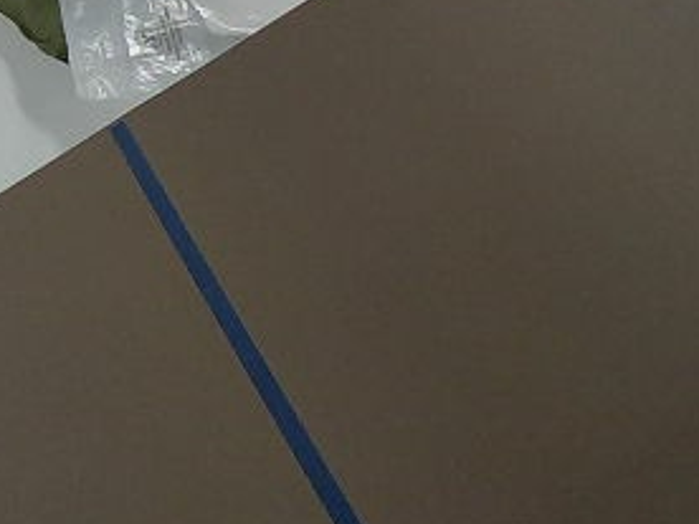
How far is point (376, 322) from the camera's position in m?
0.566

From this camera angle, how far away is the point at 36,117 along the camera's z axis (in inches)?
32.39

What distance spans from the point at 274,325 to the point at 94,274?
10.8cm

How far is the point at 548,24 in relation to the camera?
2.034 feet

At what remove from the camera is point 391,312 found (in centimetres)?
56.7

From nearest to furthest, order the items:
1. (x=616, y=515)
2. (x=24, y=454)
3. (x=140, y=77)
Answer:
(x=616, y=515) < (x=24, y=454) < (x=140, y=77)

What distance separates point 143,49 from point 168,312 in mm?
235

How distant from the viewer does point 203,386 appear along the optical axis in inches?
22.57

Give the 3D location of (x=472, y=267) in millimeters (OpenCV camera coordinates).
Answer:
(59, 2, 566)

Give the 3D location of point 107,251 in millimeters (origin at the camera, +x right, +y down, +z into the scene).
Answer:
(-128, -6, 624)

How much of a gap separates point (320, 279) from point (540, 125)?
136 millimetres

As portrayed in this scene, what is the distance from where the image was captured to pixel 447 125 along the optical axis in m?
0.606

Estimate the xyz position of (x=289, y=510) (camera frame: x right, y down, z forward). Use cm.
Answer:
(-2.7, 11.0, 53.5)

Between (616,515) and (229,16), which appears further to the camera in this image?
(229,16)

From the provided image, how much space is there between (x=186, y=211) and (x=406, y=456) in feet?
0.602

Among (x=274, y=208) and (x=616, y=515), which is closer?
(x=616, y=515)

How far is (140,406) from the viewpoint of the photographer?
57.7 cm

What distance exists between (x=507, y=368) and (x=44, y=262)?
10.11 inches

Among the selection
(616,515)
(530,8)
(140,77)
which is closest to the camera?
(616,515)

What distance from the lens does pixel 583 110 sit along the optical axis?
0.590 m

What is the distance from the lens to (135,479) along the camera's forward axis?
56.0 cm

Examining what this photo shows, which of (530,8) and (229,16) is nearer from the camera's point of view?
(530,8)

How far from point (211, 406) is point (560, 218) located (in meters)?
0.190
